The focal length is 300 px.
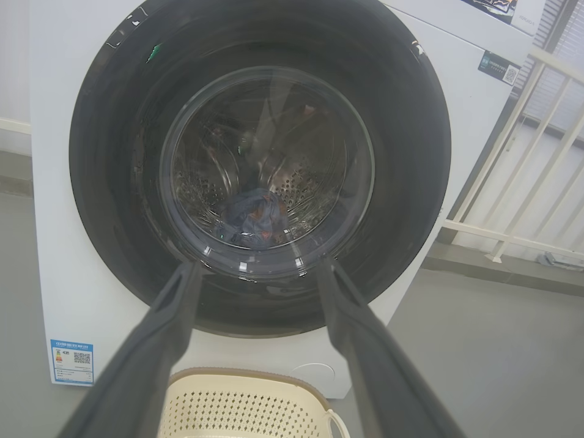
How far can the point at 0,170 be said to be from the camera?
888mm

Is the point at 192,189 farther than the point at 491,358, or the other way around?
the point at 491,358

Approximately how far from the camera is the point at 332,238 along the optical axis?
473 mm

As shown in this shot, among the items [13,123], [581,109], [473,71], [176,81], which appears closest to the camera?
[176,81]

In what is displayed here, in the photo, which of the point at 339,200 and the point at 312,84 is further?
the point at 339,200

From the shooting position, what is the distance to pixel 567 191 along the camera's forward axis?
4.283 ft

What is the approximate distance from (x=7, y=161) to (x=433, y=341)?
1545 millimetres

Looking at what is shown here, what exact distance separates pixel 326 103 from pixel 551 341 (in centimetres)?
129.5

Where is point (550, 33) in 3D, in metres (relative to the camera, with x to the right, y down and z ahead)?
(0.904, -0.649, 1.051)

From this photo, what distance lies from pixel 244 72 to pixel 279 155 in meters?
0.132

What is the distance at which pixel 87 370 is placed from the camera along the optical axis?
476 millimetres

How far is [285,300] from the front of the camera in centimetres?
44.6

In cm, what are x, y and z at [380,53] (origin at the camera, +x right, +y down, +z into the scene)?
(9.5, -17.9, 32.3)

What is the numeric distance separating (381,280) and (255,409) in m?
0.317

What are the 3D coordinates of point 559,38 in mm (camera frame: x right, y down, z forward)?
(951, -640, 1066)

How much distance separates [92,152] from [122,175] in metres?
0.044

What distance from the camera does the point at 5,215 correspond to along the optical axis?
83.5 centimetres

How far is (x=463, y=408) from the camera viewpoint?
74.1 centimetres

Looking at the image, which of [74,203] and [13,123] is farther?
[13,123]

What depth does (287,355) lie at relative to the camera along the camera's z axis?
547 mm

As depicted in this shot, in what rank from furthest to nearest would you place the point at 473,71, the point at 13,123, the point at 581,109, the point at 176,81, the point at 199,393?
the point at 581,109, the point at 13,123, the point at 199,393, the point at 473,71, the point at 176,81

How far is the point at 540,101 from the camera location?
1.147m
